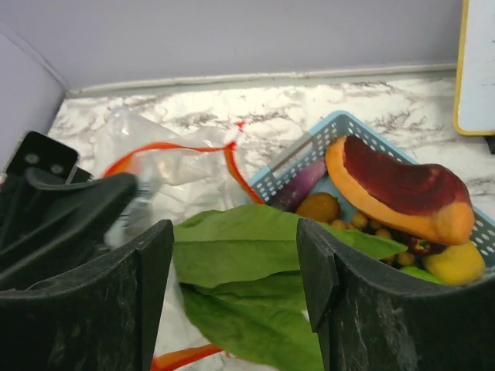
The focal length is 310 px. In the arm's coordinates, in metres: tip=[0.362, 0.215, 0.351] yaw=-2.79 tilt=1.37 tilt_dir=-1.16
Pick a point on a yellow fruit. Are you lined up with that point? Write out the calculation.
Yellow fruit: pixel (459, 266)
Going straight down, the gripper lands at: (302, 304)
Offset right in the image ≈ 0.194 m
Offset up in the image ≈ 0.027 m
Image right, in the arm's axes = (cos(yaw), sin(yaw)) = (cos(-2.79), sin(-2.79)) = (-0.939, -0.344)
Image up, in the arm's axes = (-sin(yaw), cos(yaw)) = (0.344, -0.939)
Move = offset right × image right + offset up × image up = 0.194 × (-0.939, -0.344) + 0.027 × (0.344, -0.939) = (-0.173, -0.092) m
Goal = tip + move = (0.362, 0.215) + (-0.173, -0.092) = (0.189, 0.123) m
Length of the move = √((-0.173)² + (-0.092)²) = 0.196 m
Lined up (within 0.02 m)? 0.196 ≥ 0.02, so no
